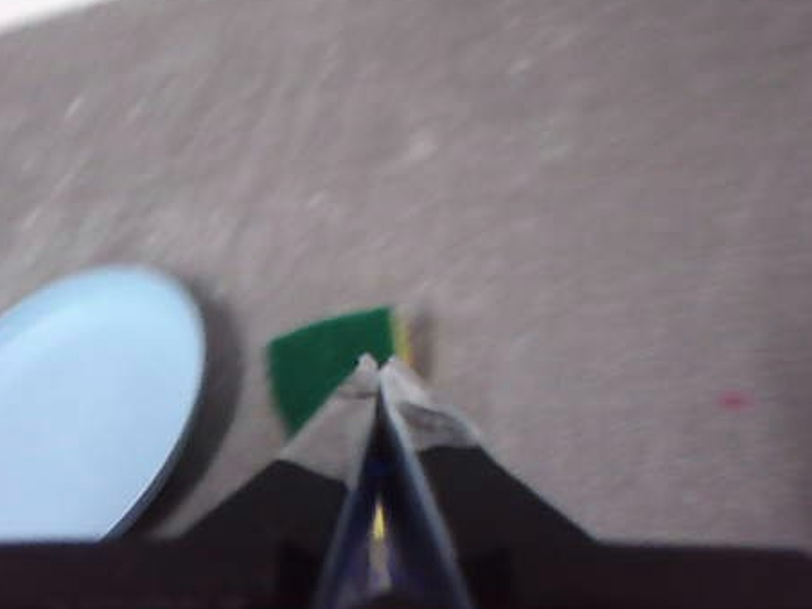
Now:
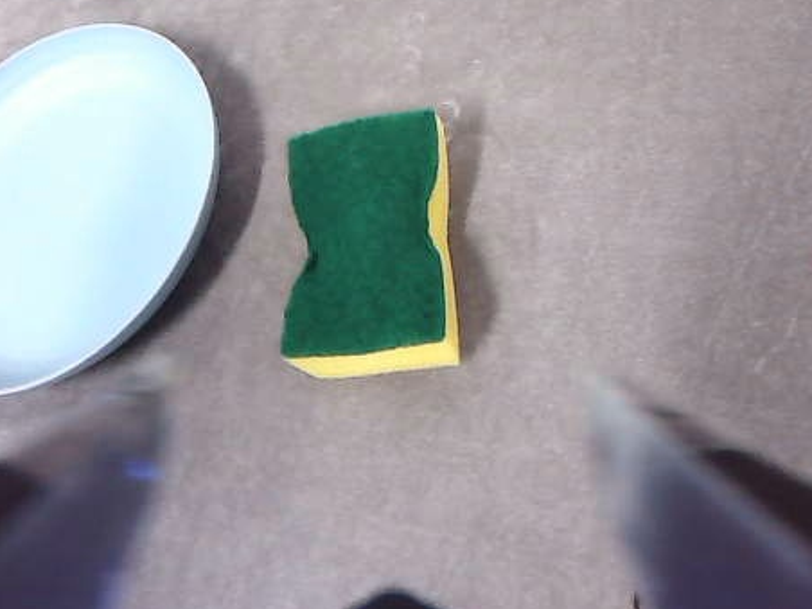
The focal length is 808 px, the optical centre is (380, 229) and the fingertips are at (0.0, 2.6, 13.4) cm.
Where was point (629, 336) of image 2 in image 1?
[579, 485]
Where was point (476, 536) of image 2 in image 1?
out of view
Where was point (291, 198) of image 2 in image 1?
[270, 395]
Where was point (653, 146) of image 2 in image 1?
[573, 326]
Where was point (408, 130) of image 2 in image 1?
[369, 323]
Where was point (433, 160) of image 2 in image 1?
[393, 344]
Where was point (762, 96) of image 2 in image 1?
[654, 280]
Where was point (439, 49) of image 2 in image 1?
[391, 269]
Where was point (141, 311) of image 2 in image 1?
[132, 507]
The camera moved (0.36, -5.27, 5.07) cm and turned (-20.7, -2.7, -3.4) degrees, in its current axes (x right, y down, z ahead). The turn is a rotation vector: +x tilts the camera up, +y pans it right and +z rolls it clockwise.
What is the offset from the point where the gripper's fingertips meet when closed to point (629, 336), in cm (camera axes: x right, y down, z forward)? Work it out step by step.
Match in image 1: (579, 485)
Lens distortion: small
Corrected for the turn = (579, 485) rotated by (20.7, 2.7, 3.4) degrees = (603, 198)
Shift in y = 198 − 336 = -138 px
Pixels from centre = 198 − 229 = -31 px
Depth = (focal length × move down − pixels from centre × move ahead) ÷ shift = (808 × (-5.27) − (-31) × 5.07) ÷ (-138) = (-4258.16 − (-157.17)) ÷ (-138) = -4100.99 ÷ (-138) = 29.7 cm
Right of the camera = (x − centre x) × depth ÷ focal length = (629 − 380) × 29.7 ÷ 808 = 9.2 cm
Down from the camera = (y − centre y) × depth ÷ focal length = (336 − 229) × 29.7 ÷ 808 = 3.9 cm
From the fingertips = (right, down, depth) − fingertips = (9.2, 3.9, 29.7) − (0.0, 2.6, 13.4) = (9.2, 1.3, 16.3) cm
Would the fingertips close on that exact spot? no
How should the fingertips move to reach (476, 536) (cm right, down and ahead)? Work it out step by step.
Match in image 1: out of view, so can't triangulate
Estimated depth ≈ 28.8 cm
Right of the camera = (x − centre x) × depth ÷ focal length = (476 − 380) × 28.8 ÷ 808 = 3.4 cm
Down from the camera = (y − centre y) × depth ÷ focal length = (536 − 229) × 28.8 ÷ 808 = 10.9 cm
From the fingertips = (right, down, depth) − fingertips = (3.4, 10.9, 28.8) − (0.0, 2.6, 13.4) = (3.4, 8.3, 15.4) cm
Would the fingertips close on that exact spot? no
